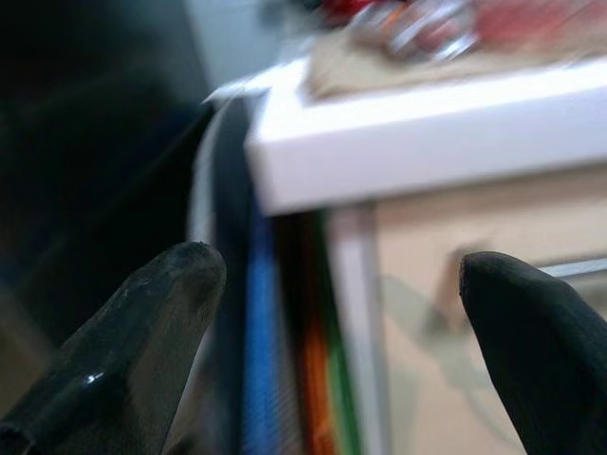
Along the optical axis, the spot at pixel x=393, y=52 is offset behind the spot at pixel x=301, y=173 by 4.4 cm.
The extra depth of the spot at pixel x=409, y=273 over the spot at pixel x=511, y=175 is 3.4 cm.
Checking the spot at pixel x=567, y=160 against the spot at pixel x=571, y=256, the one with less depth is the spot at pixel x=567, y=160.
The depth of the spot at pixel x=544, y=115 is 15.4 cm.
